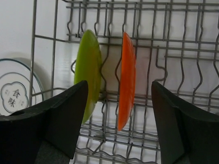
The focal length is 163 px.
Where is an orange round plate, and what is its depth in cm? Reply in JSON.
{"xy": [126, 79], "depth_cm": 19.3}
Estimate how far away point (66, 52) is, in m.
0.350
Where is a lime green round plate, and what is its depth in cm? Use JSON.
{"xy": [89, 71], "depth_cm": 21.5}
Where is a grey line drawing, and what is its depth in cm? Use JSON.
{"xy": [10, 90], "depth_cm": 37.0}
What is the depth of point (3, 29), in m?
0.377
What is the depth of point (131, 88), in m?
0.200
